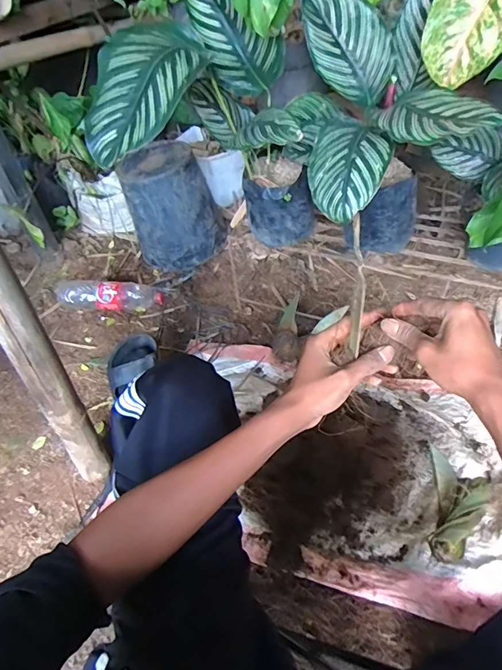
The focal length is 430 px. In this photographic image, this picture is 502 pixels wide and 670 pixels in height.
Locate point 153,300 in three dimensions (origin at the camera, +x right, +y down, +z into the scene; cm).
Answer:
(-31.1, -10.9, 137.6)

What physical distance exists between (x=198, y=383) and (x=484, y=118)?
20.66 inches

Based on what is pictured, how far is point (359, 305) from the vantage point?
0.44 m

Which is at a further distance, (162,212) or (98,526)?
(162,212)

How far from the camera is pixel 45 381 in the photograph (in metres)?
0.70

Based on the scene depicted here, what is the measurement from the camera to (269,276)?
1418 mm

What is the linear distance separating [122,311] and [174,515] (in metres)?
1.04

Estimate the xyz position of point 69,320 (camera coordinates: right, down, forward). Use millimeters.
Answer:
(-573, -46, 1364)

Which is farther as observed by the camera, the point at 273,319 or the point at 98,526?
the point at 273,319

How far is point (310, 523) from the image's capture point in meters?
0.81

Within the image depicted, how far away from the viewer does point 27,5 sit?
1181 millimetres

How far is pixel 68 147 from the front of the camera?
140.0 centimetres

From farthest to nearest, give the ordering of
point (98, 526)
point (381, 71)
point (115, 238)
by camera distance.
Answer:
point (115, 238) → point (381, 71) → point (98, 526)

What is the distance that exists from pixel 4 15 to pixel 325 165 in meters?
1.00

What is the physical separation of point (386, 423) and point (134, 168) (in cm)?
110.4

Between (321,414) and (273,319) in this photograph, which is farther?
(273,319)

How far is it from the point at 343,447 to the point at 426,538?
8.55 inches

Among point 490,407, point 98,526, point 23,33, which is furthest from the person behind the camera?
point 23,33

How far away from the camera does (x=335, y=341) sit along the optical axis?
48.1cm

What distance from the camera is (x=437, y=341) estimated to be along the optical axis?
0.41 m

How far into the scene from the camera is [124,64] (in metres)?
0.71

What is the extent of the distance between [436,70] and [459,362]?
1.716 ft

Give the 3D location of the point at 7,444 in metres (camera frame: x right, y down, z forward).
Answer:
(-0.582, 0.261, 1.033)
